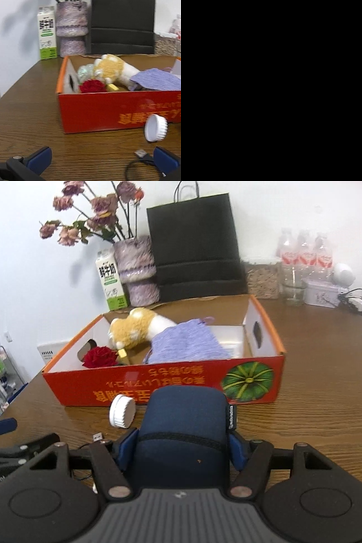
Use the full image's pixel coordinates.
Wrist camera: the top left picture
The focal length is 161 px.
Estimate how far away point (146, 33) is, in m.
0.586
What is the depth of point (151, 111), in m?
0.245
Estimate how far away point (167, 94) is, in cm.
22.9
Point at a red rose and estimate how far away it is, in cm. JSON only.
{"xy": [92, 85], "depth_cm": 29.3}
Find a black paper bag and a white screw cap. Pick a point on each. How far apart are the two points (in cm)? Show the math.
Black paper bag: at (122, 18), depth ~ 56.0 cm
White screw cap: at (155, 128), depth ~ 22.4 cm
Offset in the image plane ~ 38.3 cm
Depth offset = 56.0 - 22.4 = 33.6 cm
Total distance = sqrt(offset in the image plane**2 + depth offset**2) = sqrt(38.3**2 + 33.6**2) = 50.9 cm
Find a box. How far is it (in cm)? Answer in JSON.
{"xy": [104, 112], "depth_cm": 23.4}
